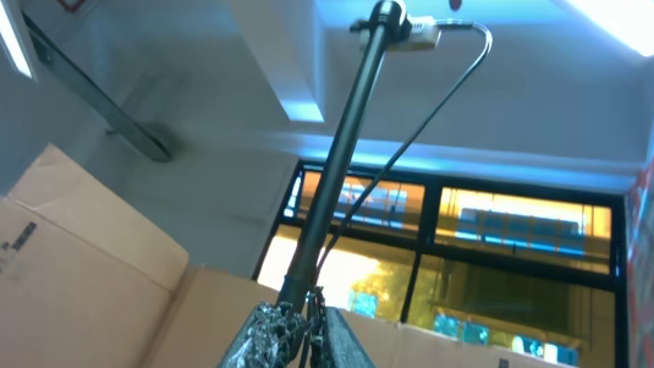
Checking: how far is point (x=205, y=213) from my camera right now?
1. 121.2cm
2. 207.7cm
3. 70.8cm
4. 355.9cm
4

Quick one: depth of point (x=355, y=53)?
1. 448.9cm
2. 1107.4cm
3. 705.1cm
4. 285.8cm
4

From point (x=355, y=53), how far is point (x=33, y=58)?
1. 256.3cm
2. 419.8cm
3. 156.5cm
1

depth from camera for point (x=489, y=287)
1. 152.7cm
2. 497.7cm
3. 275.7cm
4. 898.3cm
3

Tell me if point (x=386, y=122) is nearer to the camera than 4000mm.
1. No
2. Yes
2

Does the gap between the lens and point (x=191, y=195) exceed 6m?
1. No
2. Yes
1

